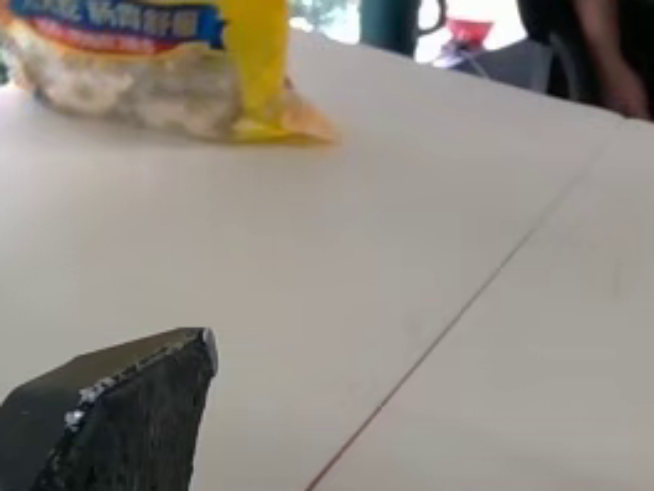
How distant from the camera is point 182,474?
92 mm

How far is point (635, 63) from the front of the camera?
1.106 metres

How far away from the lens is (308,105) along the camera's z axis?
66.5 centimetres

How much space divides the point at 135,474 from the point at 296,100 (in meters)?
0.593

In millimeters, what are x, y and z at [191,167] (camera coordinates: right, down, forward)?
(-81, -47, 621)

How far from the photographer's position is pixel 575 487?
15.34 inches

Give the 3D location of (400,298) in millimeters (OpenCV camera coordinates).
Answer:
(39, 28, 510)

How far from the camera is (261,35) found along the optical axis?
61.9cm

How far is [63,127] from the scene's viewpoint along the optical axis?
25.65 inches

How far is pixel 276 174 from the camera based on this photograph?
62.1 centimetres

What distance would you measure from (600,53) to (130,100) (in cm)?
66.7

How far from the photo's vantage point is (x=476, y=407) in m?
0.434

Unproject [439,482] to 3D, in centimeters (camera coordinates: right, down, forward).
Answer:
(4.6, 9.7, 39.1)

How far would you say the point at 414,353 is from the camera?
46.9cm

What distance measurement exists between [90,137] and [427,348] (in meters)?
0.286
